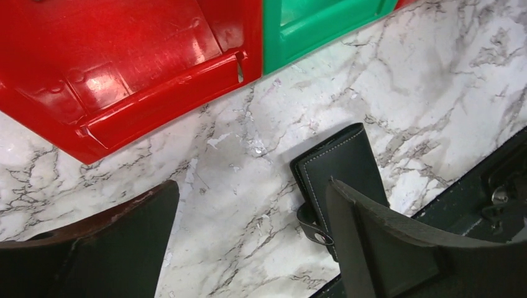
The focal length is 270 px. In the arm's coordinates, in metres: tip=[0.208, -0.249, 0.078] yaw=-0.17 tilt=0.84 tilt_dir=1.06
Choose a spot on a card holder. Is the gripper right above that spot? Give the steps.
Card holder: pixel (339, 159)
Going straight down, the gripper lands at: (226, 168)
Gap right in the image ~ 0.090 m
Gap up in the image ~ 0.005 m
Image right, in the arm's axes = (cos(yaw), sin(yaw)) = (cos(-0.17), sin(-0.17)) = (0.986, -0.169)
Image up, in the arm's axes = (-sin(yaw), cos(yaw)) = (0.169, 0.986)
Move = gap right * image right + gap up * image up = 0.090 * (0.986, -0.169) + 0.005 * (0.169, 0.986) = (0.090, -0.010) m
New position = tip + move = (0.208, -0.249) + (0.090, -0.010) = (0.298, -0.259) m
Length of the move = sqrt(0.090**2 + (-0.010)**2) = 0.091 m
Lined up (within 0.02 m)? 0.091 >= 0.02, so no
